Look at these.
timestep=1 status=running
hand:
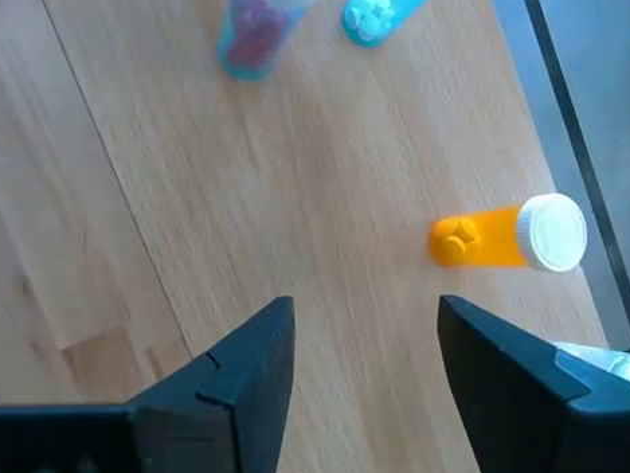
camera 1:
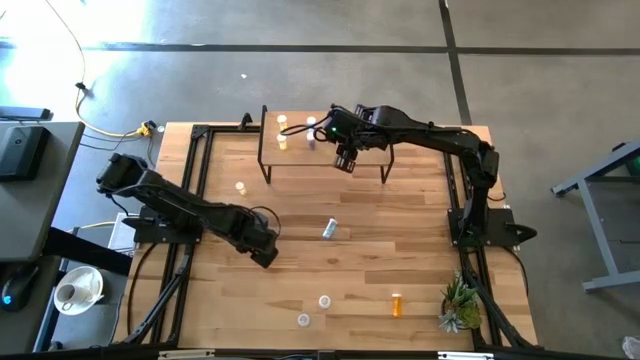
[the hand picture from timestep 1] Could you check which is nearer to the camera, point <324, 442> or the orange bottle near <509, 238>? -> orange bottle near <509, 238>
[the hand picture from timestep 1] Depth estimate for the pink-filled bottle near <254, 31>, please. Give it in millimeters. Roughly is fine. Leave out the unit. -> 142
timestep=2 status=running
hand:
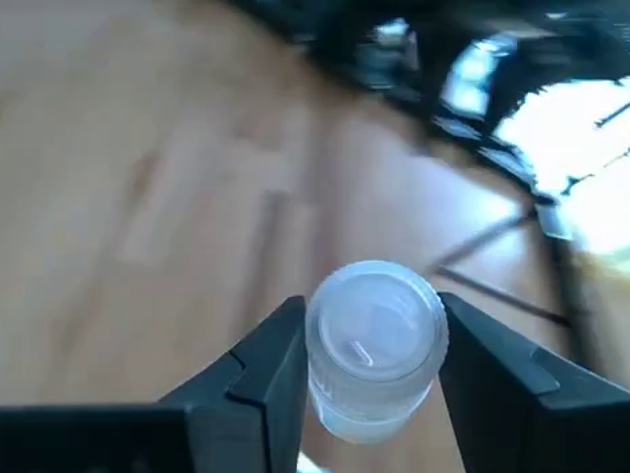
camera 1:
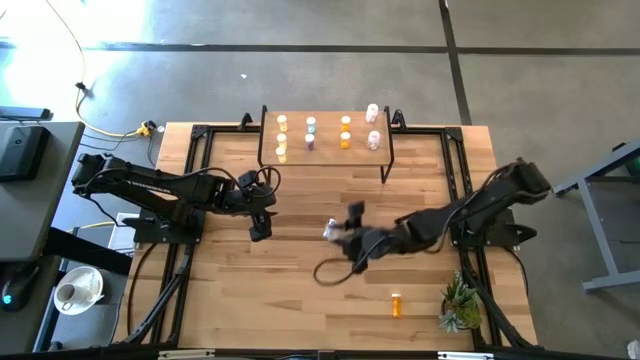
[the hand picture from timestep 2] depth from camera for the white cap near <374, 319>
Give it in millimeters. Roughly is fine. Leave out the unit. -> 96
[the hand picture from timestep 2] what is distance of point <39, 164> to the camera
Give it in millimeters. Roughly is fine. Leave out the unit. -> 284
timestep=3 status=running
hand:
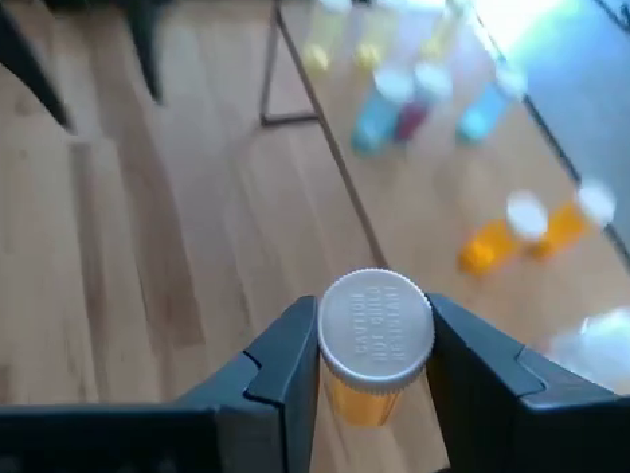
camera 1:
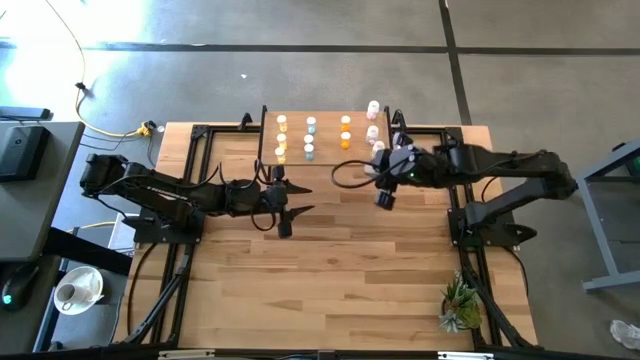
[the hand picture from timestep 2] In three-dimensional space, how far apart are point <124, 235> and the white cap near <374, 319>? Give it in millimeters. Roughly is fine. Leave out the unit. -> 240
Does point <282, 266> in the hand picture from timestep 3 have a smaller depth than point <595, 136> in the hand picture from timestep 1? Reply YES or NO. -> YES
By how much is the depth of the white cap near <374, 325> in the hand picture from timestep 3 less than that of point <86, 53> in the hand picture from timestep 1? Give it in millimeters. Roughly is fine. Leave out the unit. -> 62
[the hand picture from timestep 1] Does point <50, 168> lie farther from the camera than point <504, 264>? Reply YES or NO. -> YES
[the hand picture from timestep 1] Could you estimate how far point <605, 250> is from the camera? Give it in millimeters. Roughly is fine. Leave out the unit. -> 1561
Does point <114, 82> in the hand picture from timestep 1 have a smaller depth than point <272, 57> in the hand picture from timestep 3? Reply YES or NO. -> YES
